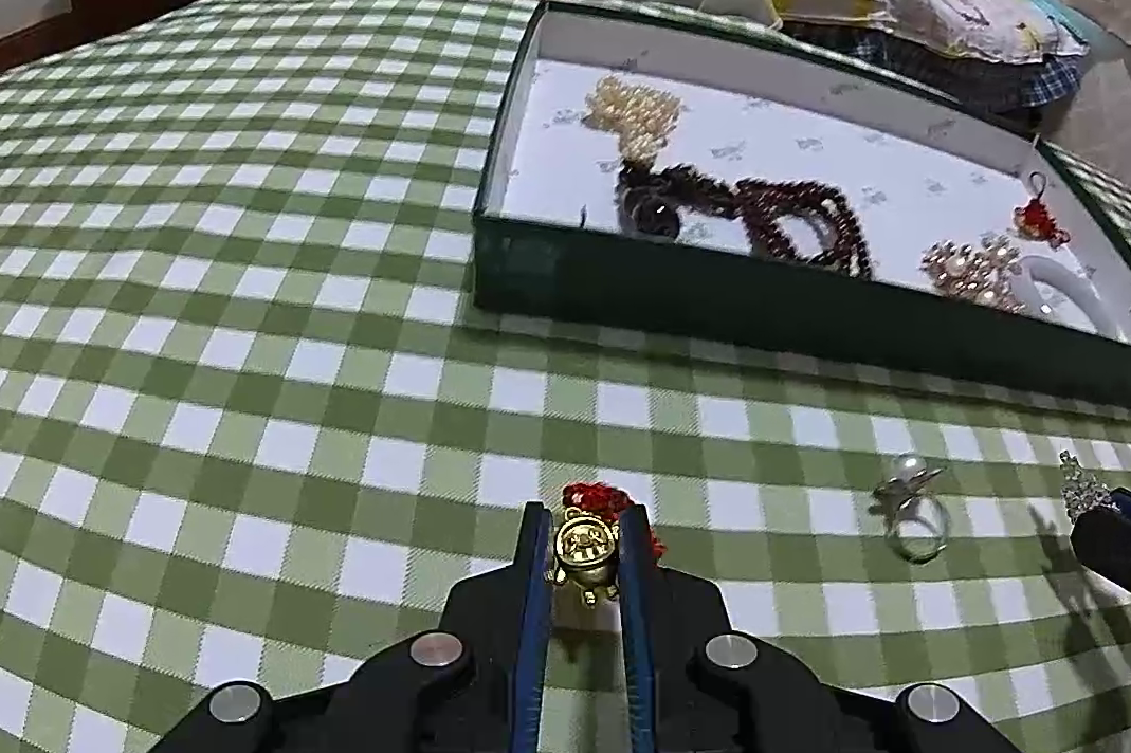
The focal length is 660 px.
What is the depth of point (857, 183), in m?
0.291
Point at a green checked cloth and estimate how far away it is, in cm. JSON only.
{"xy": [142, 401], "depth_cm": 14.9}
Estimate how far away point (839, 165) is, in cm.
30.1
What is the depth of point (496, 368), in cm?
17.9
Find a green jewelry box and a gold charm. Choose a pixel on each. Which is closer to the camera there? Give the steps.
Green jewelry box: at (924, 171), depth ≈ 32.1 cm
Gold charm: at (583, 549), depth ≈ 12.1 cm
Compare the depths: 12.1 < 32.1
Closer: gold charm
